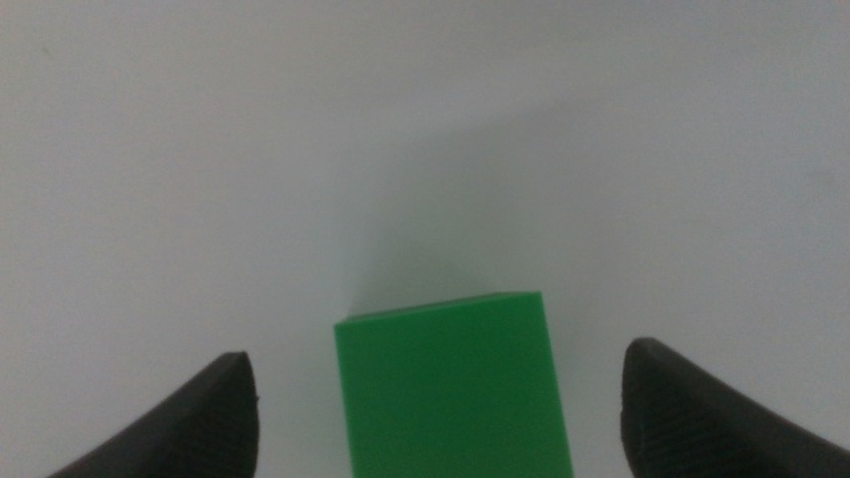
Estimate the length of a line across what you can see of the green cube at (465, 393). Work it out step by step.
Physical span ≈ 4.9 cm
Edge pixels: (344, 409), (556, 382)
Apparent span = √((556 - 344)² + (409 - 382)²) = 214 px
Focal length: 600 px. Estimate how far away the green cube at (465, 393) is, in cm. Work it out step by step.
Depth = focal length × physical span / apparent span = 600 × 4.9 / 214 = 13.7 cm
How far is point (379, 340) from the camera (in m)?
0.137
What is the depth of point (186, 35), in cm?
19.1
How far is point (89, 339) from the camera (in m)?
0.179
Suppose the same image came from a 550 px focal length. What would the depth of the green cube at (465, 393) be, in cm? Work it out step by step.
Depth = focal length × physical span / apparent span = 550 × 4.9 / 214 = 12.6 cm
